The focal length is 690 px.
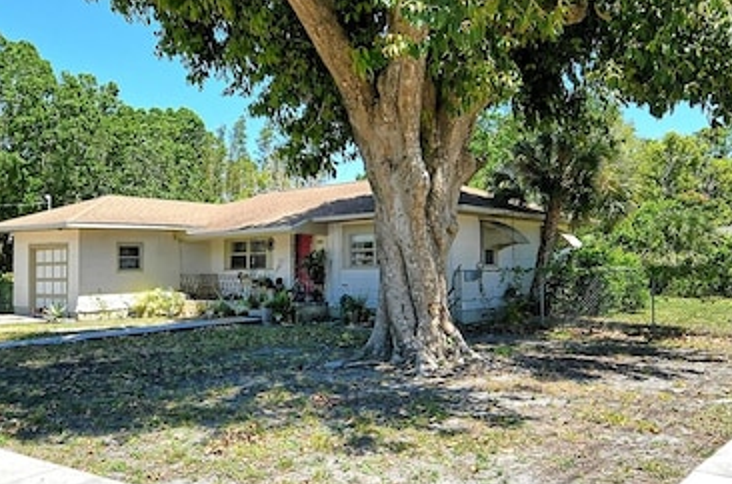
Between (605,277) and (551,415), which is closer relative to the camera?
(551,415)

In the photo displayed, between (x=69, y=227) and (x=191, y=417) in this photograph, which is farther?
(x=69, y=227)

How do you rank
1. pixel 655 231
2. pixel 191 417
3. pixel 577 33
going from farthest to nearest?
pixel 655 231 → pixel 577 33 → pixel 191 417

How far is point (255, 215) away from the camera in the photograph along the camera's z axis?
886 inches

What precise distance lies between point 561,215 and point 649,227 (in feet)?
6.65

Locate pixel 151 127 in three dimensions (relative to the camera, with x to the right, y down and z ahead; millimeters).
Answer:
(-13927, -7427, 43849)

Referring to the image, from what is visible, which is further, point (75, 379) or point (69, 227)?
point (69, 227)

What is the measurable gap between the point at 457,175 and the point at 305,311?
826 cm

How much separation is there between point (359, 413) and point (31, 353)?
8.33 metres

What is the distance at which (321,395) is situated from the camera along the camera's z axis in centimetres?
885

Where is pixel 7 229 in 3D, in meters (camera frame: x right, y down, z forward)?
(-11.41, -0.42, 21.06)

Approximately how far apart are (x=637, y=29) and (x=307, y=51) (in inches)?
195

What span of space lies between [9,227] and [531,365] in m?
17.1

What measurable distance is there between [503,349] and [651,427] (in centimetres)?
622

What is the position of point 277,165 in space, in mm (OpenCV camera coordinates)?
(-8093, -6907, 62031)

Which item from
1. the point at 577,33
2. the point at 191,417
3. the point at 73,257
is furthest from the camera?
the point at 73,257

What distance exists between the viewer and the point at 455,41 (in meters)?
8.25

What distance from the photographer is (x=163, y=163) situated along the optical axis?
39542 millimetres

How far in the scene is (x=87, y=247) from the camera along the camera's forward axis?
2039 centimetres

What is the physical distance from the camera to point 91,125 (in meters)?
28.5

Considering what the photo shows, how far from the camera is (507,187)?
19.2 metres

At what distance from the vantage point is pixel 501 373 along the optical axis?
1074 centimetres

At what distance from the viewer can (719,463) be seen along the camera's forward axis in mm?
6076
